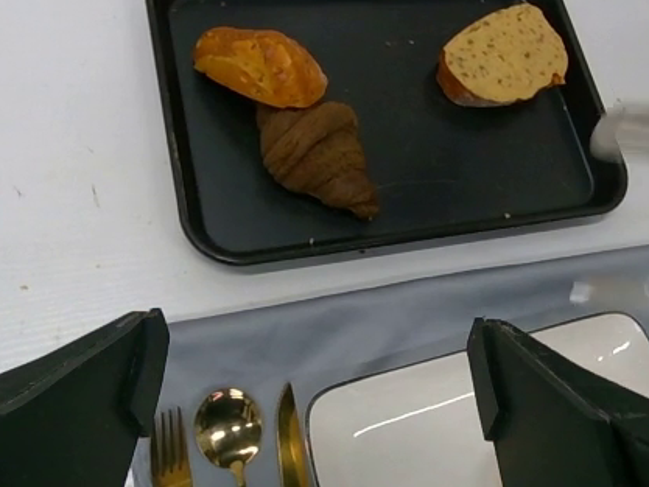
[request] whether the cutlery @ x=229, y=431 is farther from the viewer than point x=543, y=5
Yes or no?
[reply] No.
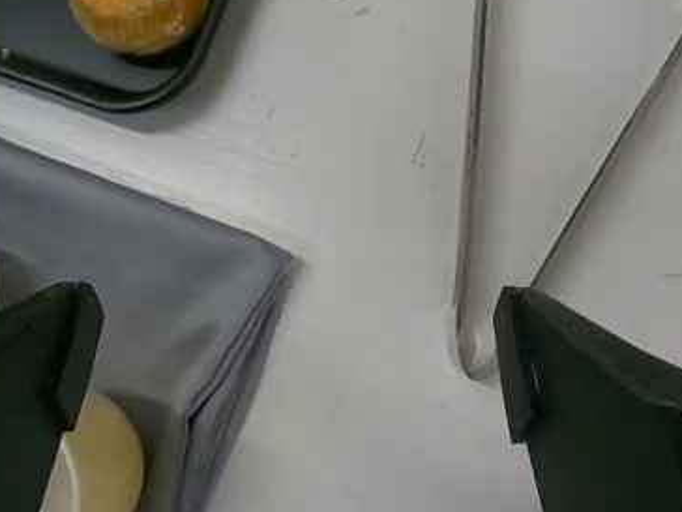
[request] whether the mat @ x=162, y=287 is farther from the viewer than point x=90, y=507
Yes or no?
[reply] Yes.
